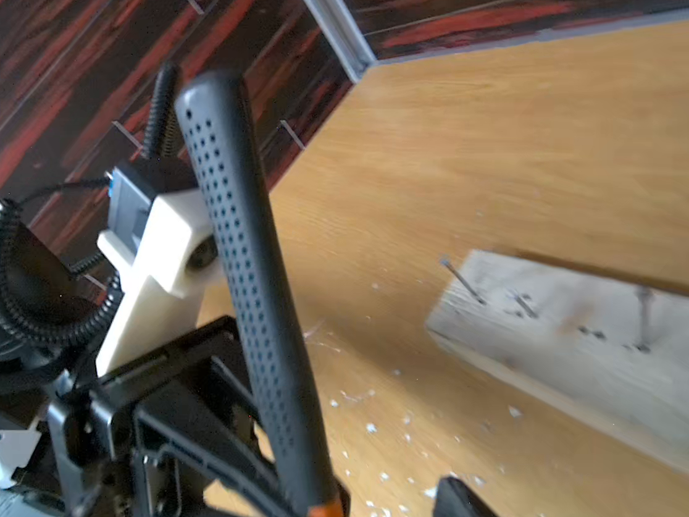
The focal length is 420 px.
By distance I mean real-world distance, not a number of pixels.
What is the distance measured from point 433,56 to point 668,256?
49.1 cm

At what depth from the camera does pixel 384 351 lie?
42.3cm

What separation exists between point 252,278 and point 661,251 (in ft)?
1.097

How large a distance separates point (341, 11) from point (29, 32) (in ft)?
1.758

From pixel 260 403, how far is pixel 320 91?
0.803 m

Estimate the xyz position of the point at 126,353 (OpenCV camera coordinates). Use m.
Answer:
(-0.090, 0.037, 0.157)

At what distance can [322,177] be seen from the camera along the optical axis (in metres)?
0.686

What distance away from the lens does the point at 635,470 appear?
0.917 ft

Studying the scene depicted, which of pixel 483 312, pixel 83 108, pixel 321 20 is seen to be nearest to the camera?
pixel 483 312

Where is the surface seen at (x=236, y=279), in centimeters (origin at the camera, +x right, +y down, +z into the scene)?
(-3.5, 0.6, 12.9)

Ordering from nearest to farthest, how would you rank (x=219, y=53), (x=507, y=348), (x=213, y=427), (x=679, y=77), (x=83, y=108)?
(x=213, y=427), (x=507, y=348), (x=679, y=77), (x=83, y=108), (x=219, y=53)

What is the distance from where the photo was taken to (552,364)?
0.977 ft

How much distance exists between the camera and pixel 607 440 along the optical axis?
0.295 m

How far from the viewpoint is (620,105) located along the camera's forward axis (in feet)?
1.467

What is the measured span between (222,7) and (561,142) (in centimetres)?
57.1

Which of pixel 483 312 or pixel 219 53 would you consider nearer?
pixel 483 312

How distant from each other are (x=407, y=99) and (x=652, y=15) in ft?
0.916

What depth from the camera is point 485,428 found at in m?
0.336

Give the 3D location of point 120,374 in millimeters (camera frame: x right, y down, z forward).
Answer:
(-92, 44, 154)

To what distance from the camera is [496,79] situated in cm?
57.7

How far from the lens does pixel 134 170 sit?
0.142m

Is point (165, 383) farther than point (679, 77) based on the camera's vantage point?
No

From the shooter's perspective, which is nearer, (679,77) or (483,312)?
(483,312)
